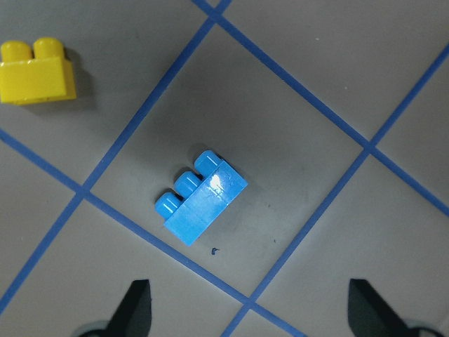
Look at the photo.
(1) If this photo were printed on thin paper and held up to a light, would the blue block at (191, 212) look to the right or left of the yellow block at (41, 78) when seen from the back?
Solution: left
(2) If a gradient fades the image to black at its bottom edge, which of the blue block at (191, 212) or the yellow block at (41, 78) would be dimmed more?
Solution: the blue block
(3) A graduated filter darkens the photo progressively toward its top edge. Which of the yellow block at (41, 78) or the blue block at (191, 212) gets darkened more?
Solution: the yellow block
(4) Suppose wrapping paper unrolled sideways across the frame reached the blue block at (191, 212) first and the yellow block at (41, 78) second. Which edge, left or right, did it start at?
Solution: right
